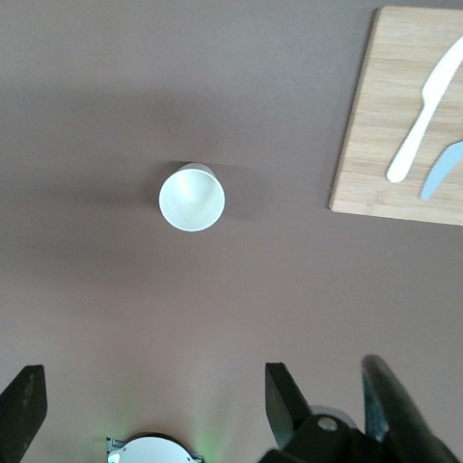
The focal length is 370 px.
what's the forward distance to the cup from the fingertips along the tool axis
(Unit: inches) No need to be exact.
12 in more.

How should I move, left or right, to get my gripper in line with the cup?
For the cup, it's right.

